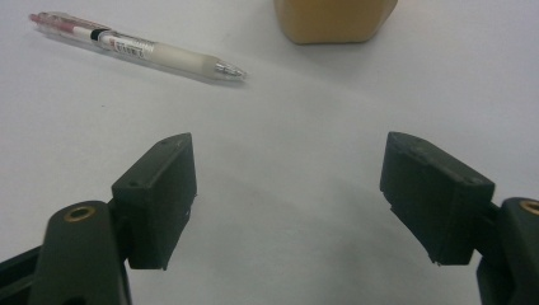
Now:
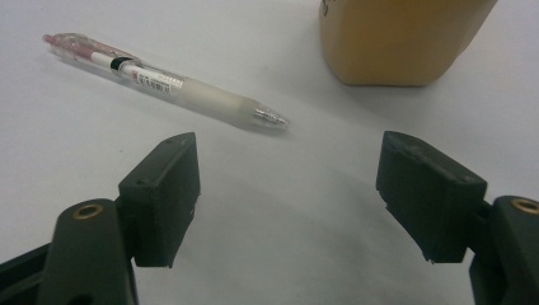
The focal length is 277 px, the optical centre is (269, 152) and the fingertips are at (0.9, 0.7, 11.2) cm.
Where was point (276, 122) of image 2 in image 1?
[235, 74]
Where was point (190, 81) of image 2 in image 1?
[159, 45]
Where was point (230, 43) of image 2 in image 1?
[197, 17]
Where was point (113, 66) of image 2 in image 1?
[93, 37]
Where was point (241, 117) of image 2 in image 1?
[204, 73]
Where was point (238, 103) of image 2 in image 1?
[201, 61]
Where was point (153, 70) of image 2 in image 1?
[127, 38]
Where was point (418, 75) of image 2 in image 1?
[355, 31]
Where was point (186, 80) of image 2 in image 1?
[156, 45]
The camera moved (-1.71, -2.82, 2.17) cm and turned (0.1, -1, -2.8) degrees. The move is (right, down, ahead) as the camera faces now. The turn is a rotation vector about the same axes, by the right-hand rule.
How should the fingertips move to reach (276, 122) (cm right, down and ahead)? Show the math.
Match in image 1: (235, 74)
Lens distortion: small
Corrected for the turn = (235, 74) rotated by (-0.1, 1, 2.8) degrees = (244, 73)
Parallax in y = 73 - 122 = -49 px
Pixels from centre = 73 - 152 = -79 px
Depth = (focal length × move down - pixels from centre × move ahead) / parallax = (277 × (-2.82) - (-79) × 2.17) / (-49) = (-781.14 - (-171.43)) / (-49) = -609.71 / (-49) = 12.4 cm
Right of the camera = (x - centre x) × depth / focal length = (276 - 269) × 12.4 / 277 = 0.3 cm
Down from the camera = (y - centre y) × depth / focal length = (122 - 152) × 12.4 / 277 = -1.3 cm
From the fingertips = (right, down, depth) - fingertips = (0.3, -1.3, 12.4) - (0.9, 0.7, 11.2) = (-0.6, -2.0, 1.2) cm
Between the fingers? no
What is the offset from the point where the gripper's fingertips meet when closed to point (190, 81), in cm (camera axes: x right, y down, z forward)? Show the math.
Match in image 1: (159, 45)
Lens distortion: small
Corrected for the turn = (159, 45) rotated by (-0.1, 1, 2.8) degrees = (170, 41)
Parallax in y = 41 - 81 = -40 px
Pixels from centre = 41 - 152 = -111 px
Depth = (focal length × move down - pixels from centre × move ahead) / parallax = (277 × (-2.82) - (-111) × 2.17) / (-40) = (-781.14 - (-240.87)) / (-40) = -540.27 / (-40) = 13.5 cm
Right of the camera = (x - centre x) × depth / focal length = (190 - 269) × 13.5 / 277 = -3.9 cm
Down from the camera = (y - centre y) × depth / focal length = (81 - 152) × 13.5 / 277 = -3.5 cm
From the fingertips = (right, down, depth) - fingertips = (-3.9, -3.5, 13.5) - (0.9, 0.7, 11.2) = (-4.8, -4.2, 2.3) cm
Between the fingers? no
